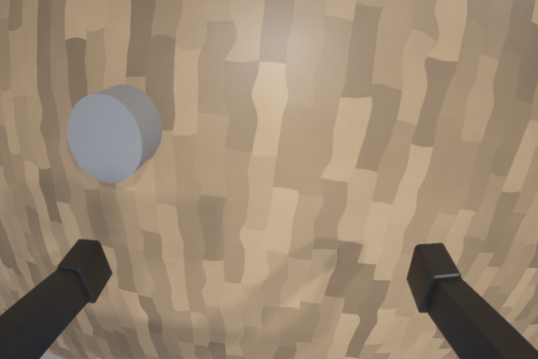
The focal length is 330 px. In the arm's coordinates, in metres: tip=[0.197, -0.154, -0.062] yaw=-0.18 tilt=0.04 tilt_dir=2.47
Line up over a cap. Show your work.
Cap: at (114, 132)
Spot straight below the gripper: (262, 207)
Gap right in the picture ≈ -0.050 m
Gap up in the picture ≈ 0.040 m
Picture right, in the arm's axes = (cos(yaw), sin(yaw)) = (cos(-0.18), sin(-0.18)) = (0.984, -0.179)
Picture up, in the arm's axes = (-sin(yaw), cos(yaw)) = (0.179, 0.984)
Move = gap right * picture right + gap up * picture up = -0.050 * (0.984, -0.179) + 0.040 * (0.179, 0.984) = (-0.042, 0.048) m
Goal = tip + move = (0.197, -0.154) + (-0.042, 0.048) = (0.155, -0.106) m
Length of the move = sqrt((-0.042)^2 + 0.048^2) = 0.064 m
Already lined up (within 0.02 m)? 0.064 >= 0.02, so no
